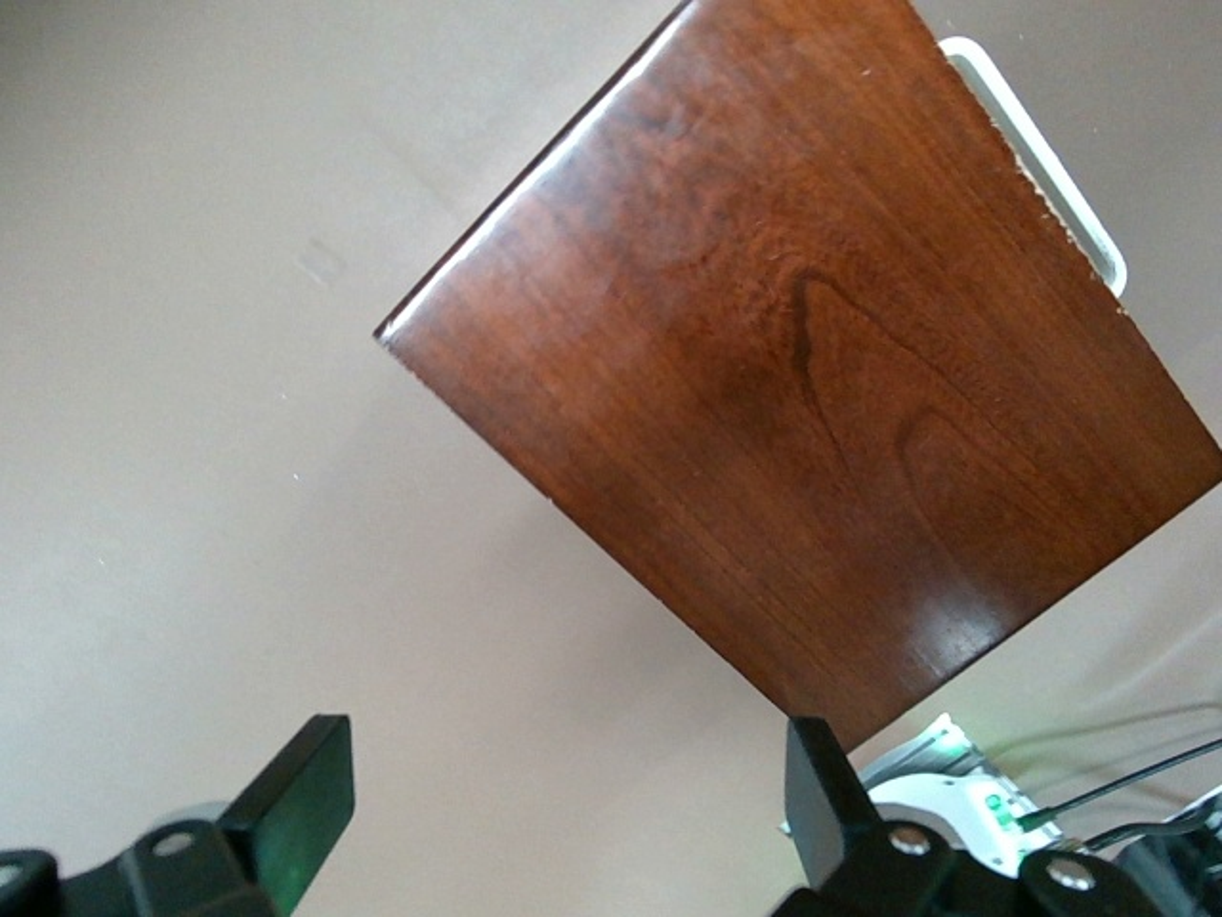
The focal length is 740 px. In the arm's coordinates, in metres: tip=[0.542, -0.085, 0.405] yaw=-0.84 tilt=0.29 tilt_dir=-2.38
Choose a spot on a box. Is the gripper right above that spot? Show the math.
Box: at (821, 363)
Going straight down, the gripper lands at: (589, 442)
Offset right in the image ≈ 0.109 m
Offset up in the image ≈ 0.034 m
Image right, in the arm's axes = (cos(yaw), sin(yaw)) = (cos(-0.84), sin(-0.84)) = (0.667, -0.745)
Image up, in the arm's axes = (-sin(yaw), cos(yaw)) = (0.745, 0.667)
Move = offset right * image right + offset up * image up = 0.109 * (0.667, -0.745) + 0.034 * (0.745, 0.667) = (0.098, -0.059) m
Target = tip + move = (0.542, -0.085) + (0.098, -0.059) = (0.640, -0.144) m
Length of the move = sqrt(0.098^2 + (-0.059)^2) = 0.114 m
Lined up (within 0.02 m)? 0.114 >= 0.02, so no
